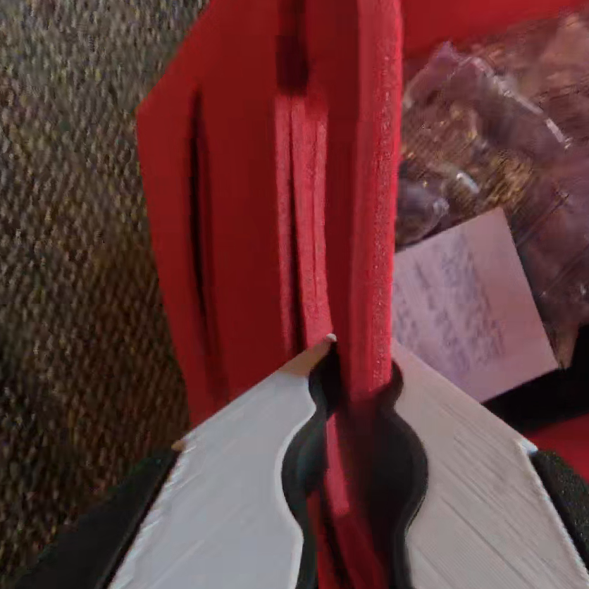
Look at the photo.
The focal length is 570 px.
Q1. Find the depth of the white printed paper slip at (463, 303). Give it in centimetres. Reply in plain English.
A1. The white printed paper slip at (463, 303) sits 25.8 centimeters from the camera.

Q2. Please verify whether the lens is less than 80 centimeters from the surface at (39, 511). Return a boolean.
A2. true

Q3. what's the real distance the white printed paper slip at (463, 303) to the surface at (225, 458)
Give it in centimetres. Reply in plain English.
A3. Between the white printed paper slip at (463, 303) and the surface at (225, 458), the distance is 18.9 centimeters.

